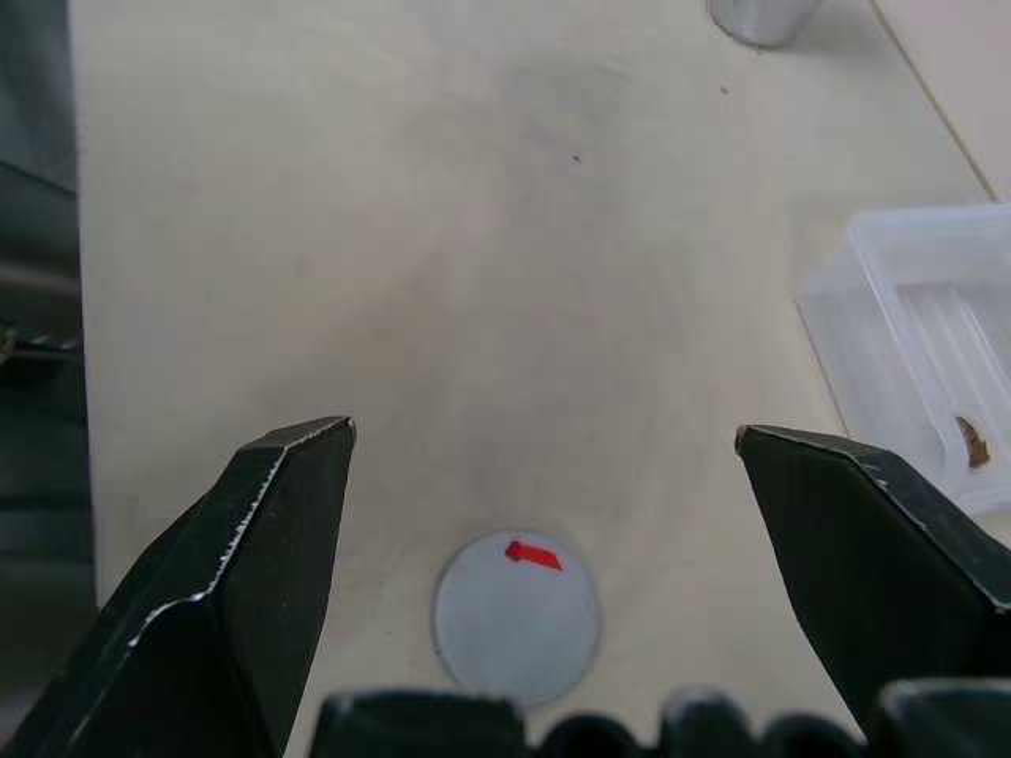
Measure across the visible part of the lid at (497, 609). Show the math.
Physical size ≈ 5.3 cm
Opposite edges: (434, 591), (598, 639)
Apparent size = √((598 - 434)² + (639 - 591)²) = 171 px
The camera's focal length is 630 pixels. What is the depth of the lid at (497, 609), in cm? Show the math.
Depth = focal length · physical size / apparent size = 630 · 5.3 / 171 = 19.5 cm
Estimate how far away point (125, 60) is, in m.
0.24
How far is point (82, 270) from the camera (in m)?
0.21
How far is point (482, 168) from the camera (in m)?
0.26
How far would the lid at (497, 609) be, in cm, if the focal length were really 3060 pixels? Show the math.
Depth = focal length · physical size / apparent size = 3060 · 5.3 / 171 = 94.8 cm
